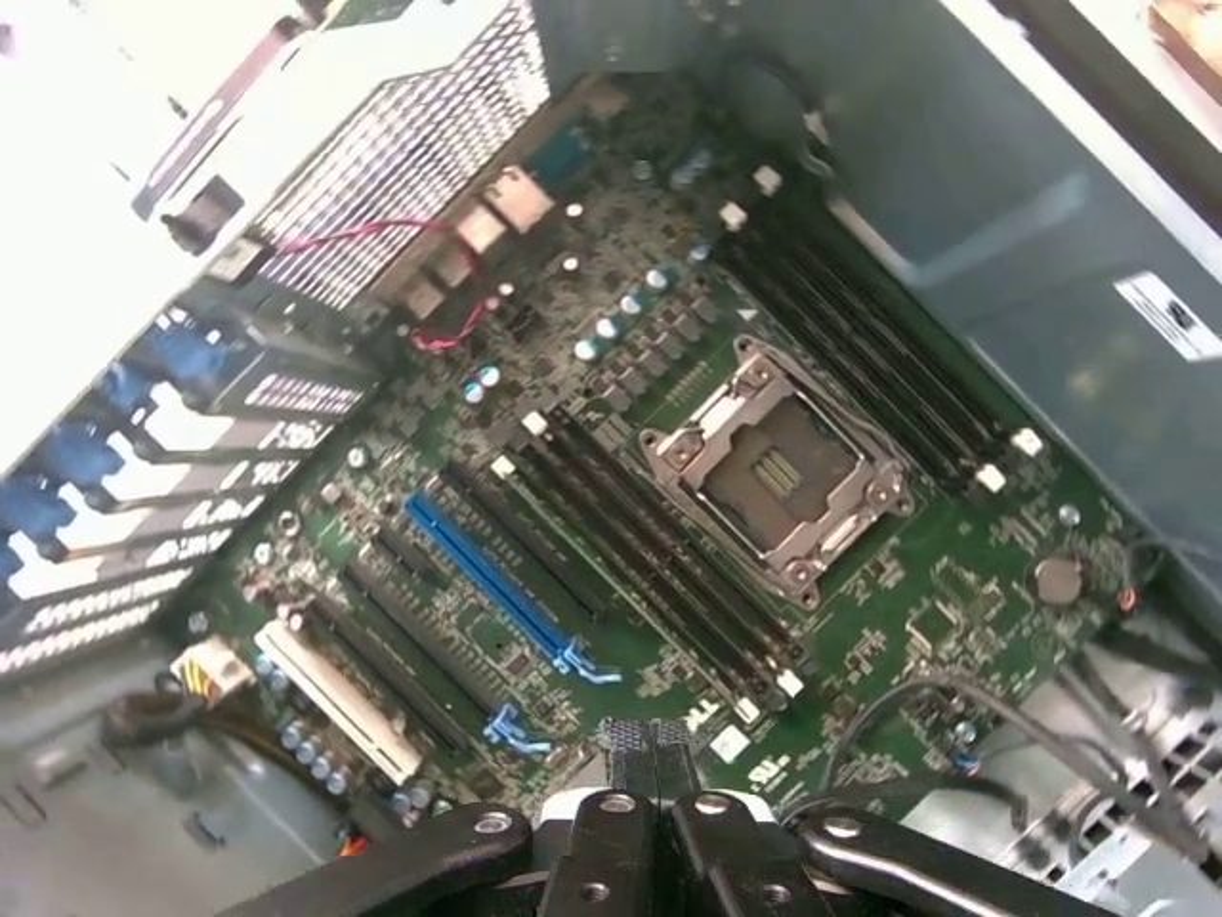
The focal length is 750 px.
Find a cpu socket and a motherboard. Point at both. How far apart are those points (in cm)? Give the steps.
Cpu socket: pixel (774, 467), depth: about 31.7 cm
Motherboard: pixel (673, 469), depth: about 31.7 cm
Gap in the image plane: about 4.3 cm
Depth gap = 31.7 - 31.7 = 0.0 cm
Distance = sqrt(gap in the image plane^2 + depth gap^2) = sqrt(4.3^2 + 0.0^2) = 4.3 cm
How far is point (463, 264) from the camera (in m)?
0.304
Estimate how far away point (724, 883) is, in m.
0.078
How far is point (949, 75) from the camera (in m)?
0.196
